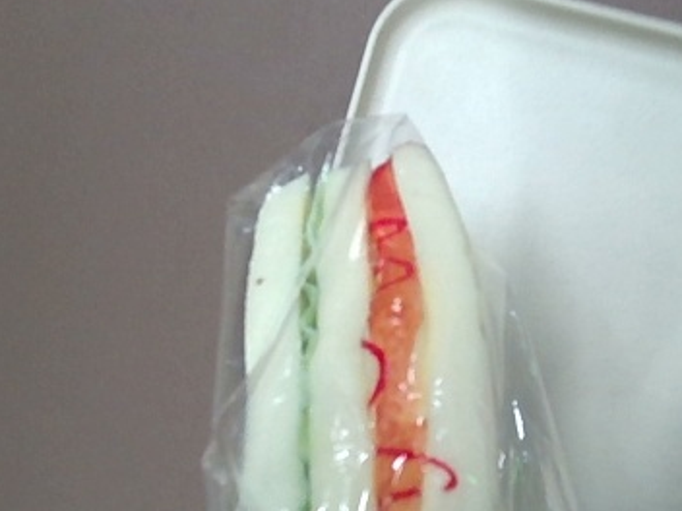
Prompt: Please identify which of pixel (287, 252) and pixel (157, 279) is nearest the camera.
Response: Pixel (287, 252).

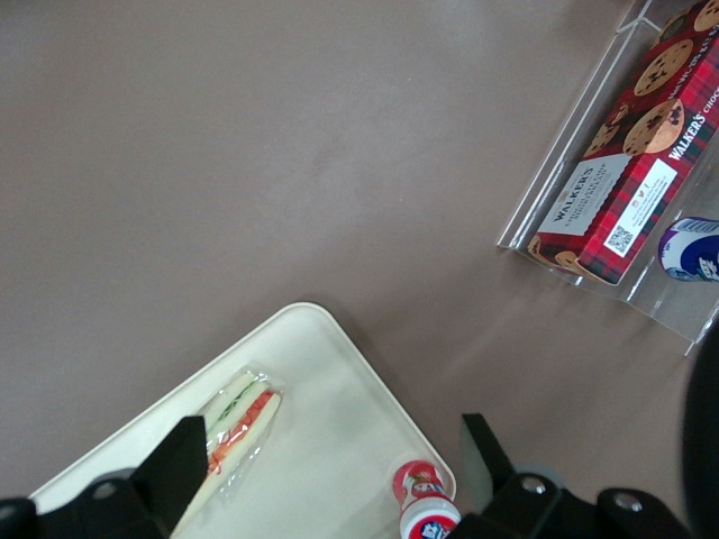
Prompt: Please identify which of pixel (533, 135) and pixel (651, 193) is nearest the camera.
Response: Pixel (651, 193).

